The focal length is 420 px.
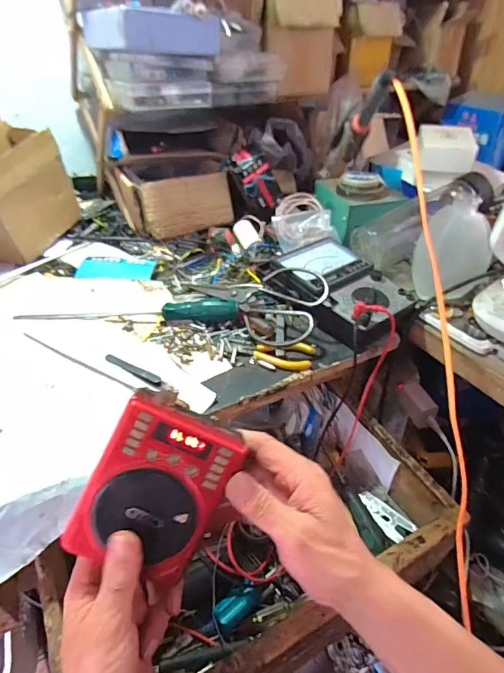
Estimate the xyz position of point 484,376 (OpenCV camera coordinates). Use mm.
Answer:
(260, 45, 473)

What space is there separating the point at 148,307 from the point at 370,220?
1.147 feet

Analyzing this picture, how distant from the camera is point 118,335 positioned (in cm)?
51.6

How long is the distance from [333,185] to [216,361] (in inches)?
14.69

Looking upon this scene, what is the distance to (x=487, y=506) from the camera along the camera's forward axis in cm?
69.3

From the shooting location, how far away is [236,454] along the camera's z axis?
0.291 m

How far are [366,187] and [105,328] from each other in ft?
1.412

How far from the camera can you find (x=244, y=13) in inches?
24.10

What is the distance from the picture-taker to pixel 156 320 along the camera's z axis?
0.537 meters

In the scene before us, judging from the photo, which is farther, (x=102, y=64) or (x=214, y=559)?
(x=102, y=64)

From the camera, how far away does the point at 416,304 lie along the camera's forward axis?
1.770ft

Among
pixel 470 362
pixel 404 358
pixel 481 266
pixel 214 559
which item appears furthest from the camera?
pixel 404 358

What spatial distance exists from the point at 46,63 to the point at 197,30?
0.391 m

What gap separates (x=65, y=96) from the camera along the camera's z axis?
31.21 inches

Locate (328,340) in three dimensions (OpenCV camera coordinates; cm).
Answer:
(9.2, 0.5, 51.1)

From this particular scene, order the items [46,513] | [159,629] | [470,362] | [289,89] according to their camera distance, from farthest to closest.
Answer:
1. [289,89]
2. [470,362]
3. [46,513]
4. [159,629]

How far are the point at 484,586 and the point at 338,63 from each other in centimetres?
91.2

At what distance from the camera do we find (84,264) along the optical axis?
61.5cm

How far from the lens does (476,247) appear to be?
1.721ft

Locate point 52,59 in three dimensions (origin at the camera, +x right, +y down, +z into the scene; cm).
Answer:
(-35.8, -49.6, 76.0)

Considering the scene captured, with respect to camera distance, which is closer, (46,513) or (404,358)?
(46,513)

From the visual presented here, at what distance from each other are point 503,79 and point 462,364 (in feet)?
2.351
